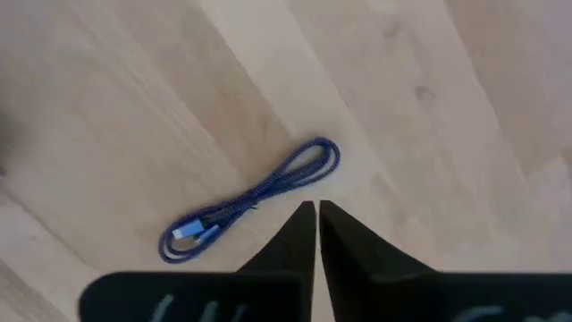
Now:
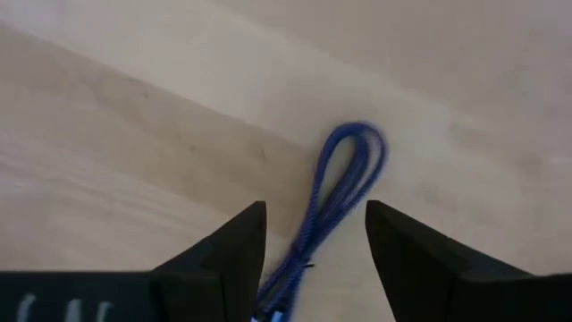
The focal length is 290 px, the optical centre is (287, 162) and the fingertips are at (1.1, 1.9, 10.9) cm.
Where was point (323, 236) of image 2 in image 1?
[272, 194]
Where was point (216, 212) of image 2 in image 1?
[214, 143]
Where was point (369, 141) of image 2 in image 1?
[330, 156]
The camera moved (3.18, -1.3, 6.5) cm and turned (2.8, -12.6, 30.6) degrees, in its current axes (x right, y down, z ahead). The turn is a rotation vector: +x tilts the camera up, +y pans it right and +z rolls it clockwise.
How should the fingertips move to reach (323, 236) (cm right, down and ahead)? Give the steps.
Same point in image 1: (272, 194)
Lens distortion: small
Corrected for the turn = (272, 194) rotated by (-2.8, 12.6, -30.6) degrees = (356, 195)
Shift in y = 195 - 236 = -41 px
Pixels from centre = 195 - 162 = 33 px
Depth = (focal length * move down - pixels from centre * move ahead) / shift = (290 * (-1.3) - 33 * 6.5) / (-41) = (-377 - 214.5) / (-41) = -591.5 / (-41) = 14.4 cm
Right of the camera = (x - centre x) * depth / focal length = (323 - 287) * 14.4 / 290 = 1.8 cm
Down from the camera = (y - centre y) * depth / focal length = (236 - 162) * 14.4 / 290 = 3.7 cm
From the fingertips = (right, down, depth) - fingertips = (1.8, 3.7, 14.4) - (1.1, 1.9, 10.9) = (0.7, 1.8, 3.5) cm
If I closed now, would that point be between the fingertips? no
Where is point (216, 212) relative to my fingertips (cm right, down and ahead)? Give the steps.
Same point in image 1: (214, 143)
Lens distortion: small
Corrected for the turn = (214, 143) rotated by (-2.8, 12.6, -30.6) degrees = (280, 179)
Shift in x = 280 - 216 = 64 px
Pixels from centre = 280 - 287 = -7 px
Depth = (focal length * move right - pixels from centre * move ahead) / shift = (290 * 3.18 - (-7) * 6.5) / 64 = (922.2 - (-45.5)) / 64 = 967.7 / 64 = 15.1 cm
Right of the camera = (x - centre x) * depth / focal length = (216 - 287) * 15.1 / 290 = -3.7 cm
Down from the camera = (y - centre y) * depth / focal length = (212 - 162) * 15.1 / 290 = 2.6 cm
From the fingertips = (right, down, depth) - fingertips = (-3.7, 2.6, 15.1) - (1.1, 1.9, 10.9) = (-4.8, 0.7, 4.2) cm
If I closed now, would that point be between the fingertips? no
